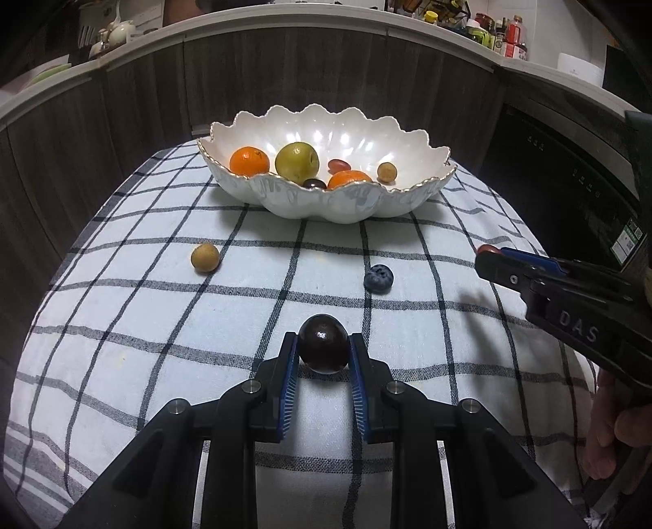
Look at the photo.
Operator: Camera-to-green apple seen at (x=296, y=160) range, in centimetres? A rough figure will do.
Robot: About 24 centimeters from the camera.
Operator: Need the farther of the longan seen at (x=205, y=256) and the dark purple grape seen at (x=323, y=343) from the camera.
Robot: The longan lies farther out.
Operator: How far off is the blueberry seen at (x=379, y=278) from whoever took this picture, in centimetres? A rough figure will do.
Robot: It's about 18 centimeters away.
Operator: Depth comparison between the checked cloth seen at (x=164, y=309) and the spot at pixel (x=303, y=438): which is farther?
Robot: It's the checked cloth seen at (x=164, y=309).
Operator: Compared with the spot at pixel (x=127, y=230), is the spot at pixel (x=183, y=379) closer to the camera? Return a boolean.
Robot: true
